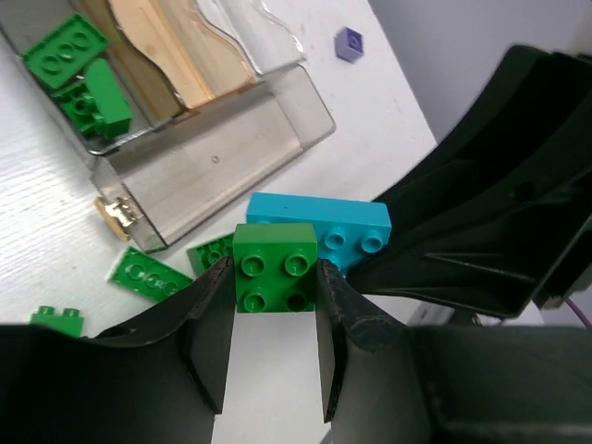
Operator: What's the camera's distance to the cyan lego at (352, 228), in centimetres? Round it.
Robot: 16 cm
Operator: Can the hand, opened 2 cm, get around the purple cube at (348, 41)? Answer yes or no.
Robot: no
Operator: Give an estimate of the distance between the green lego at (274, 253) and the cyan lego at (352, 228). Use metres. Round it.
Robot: 0.04 m
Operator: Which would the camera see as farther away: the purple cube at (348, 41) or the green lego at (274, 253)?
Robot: the purple cube
